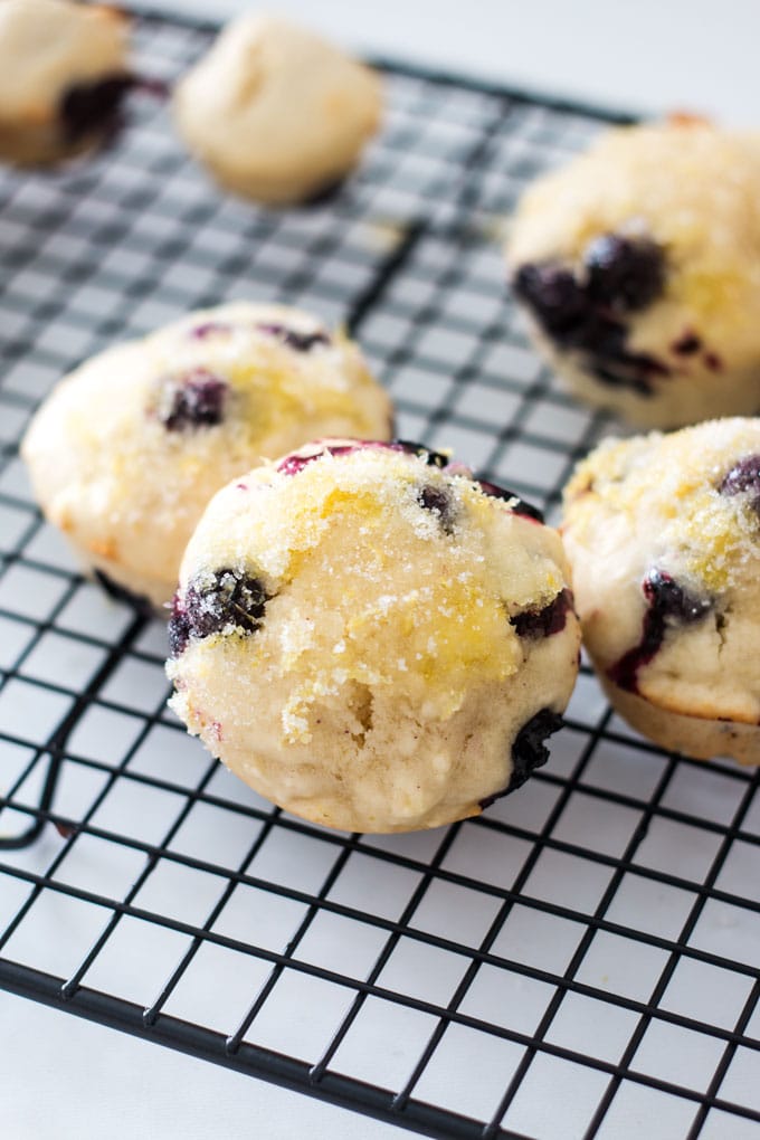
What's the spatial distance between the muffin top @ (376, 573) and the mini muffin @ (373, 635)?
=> 0.9 centimeters
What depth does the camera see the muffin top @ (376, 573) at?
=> 30.3 centimeters
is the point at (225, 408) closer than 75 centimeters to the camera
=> yes
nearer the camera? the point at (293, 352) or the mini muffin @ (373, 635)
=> the mini muffin @ (373, 635)
